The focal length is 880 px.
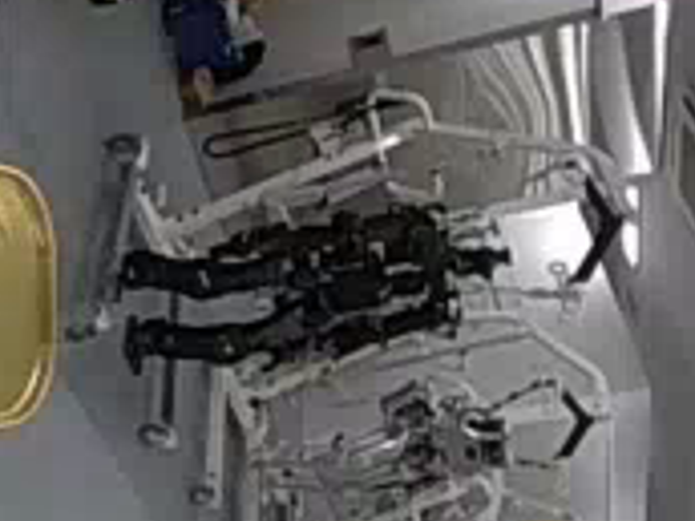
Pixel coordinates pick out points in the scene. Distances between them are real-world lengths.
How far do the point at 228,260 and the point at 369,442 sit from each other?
1.533 metres

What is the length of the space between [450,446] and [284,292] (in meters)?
1.202

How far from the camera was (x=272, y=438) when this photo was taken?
4670 mm

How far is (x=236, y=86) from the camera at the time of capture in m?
5.095

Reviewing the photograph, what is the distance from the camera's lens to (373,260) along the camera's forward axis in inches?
115.52

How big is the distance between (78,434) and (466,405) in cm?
182.3

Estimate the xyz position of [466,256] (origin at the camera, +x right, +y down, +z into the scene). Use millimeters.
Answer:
(360, -10, 2913)

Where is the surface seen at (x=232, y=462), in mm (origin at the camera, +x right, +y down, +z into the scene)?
(-557, 969, 4150)

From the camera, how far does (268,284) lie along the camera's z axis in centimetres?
291.4

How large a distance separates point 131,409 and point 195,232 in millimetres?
763

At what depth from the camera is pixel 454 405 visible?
3844 millimetres

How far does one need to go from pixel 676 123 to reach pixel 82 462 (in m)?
3.780

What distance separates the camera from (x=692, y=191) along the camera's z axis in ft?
16.652

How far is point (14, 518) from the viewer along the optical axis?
2109 mm

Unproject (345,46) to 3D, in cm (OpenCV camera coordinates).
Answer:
(-3.7, -125.1, 526.8)

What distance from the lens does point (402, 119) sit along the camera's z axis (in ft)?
11.481

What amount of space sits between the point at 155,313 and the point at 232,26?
76.17 inches

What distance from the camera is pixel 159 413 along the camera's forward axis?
319.6 centimetres
